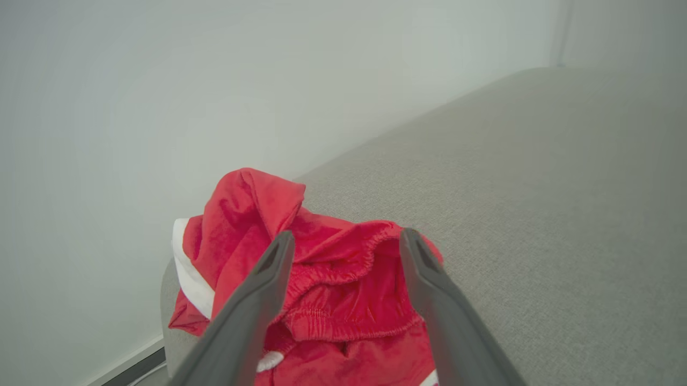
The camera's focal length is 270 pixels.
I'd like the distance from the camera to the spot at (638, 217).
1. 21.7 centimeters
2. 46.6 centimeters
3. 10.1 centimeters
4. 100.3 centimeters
1.
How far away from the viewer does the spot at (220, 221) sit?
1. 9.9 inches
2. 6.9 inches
2.
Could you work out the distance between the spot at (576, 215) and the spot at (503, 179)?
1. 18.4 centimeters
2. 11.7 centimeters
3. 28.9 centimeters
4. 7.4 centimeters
4.
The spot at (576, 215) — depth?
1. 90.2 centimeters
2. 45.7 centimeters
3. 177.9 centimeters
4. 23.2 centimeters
4.
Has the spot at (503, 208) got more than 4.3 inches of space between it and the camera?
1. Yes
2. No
1.
